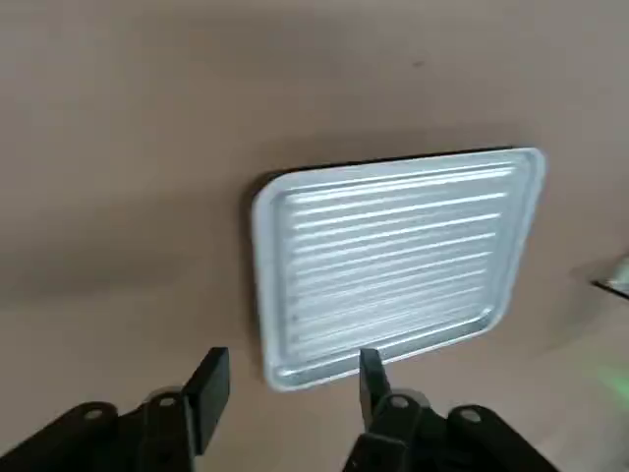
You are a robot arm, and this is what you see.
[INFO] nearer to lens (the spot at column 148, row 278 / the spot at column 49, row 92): the spot at column 49, row 92
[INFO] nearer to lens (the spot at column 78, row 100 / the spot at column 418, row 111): the spot at column 78, row 100
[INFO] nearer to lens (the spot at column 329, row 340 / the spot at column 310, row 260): the spot at column 310, row 260
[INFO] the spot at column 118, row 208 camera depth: 23.2 cm
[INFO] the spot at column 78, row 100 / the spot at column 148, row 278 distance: 11.6 cm
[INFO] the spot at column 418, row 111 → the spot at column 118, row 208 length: 21.3 cm
